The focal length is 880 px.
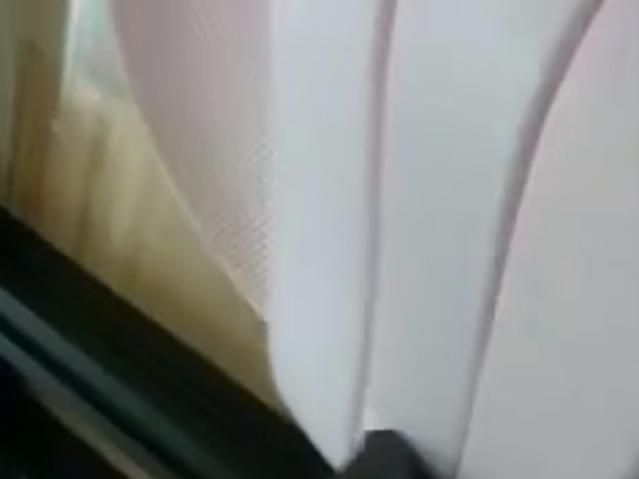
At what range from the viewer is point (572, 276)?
0.08 m

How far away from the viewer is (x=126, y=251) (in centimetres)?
20.5

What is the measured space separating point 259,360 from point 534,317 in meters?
0.12

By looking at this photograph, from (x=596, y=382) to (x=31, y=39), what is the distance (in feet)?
0.52

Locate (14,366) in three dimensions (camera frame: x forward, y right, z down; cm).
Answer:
(21.3, -7.3, 3.1)

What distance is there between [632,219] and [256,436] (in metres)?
0.13

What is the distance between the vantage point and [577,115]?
8.0cm

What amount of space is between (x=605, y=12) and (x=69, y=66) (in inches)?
5.51

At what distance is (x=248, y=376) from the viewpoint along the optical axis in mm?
197

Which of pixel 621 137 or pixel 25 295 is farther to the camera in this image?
pixel 25 295

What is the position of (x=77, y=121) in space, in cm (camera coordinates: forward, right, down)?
(19.9, -5.2, -2.5)

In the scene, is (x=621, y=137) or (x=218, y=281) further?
(x=218, y=281)

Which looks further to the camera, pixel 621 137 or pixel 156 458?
pixel 156 458

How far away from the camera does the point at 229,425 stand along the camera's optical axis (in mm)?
193

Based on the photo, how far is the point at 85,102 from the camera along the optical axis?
0.20 m

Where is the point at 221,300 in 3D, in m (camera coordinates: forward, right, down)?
(0.194, -0.021, 0.014)

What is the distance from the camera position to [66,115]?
0.20 metres

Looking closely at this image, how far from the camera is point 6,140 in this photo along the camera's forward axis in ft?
0.70

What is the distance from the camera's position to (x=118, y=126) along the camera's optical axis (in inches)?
7.57

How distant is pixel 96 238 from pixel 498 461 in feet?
0.46

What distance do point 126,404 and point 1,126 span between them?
0.07 meters
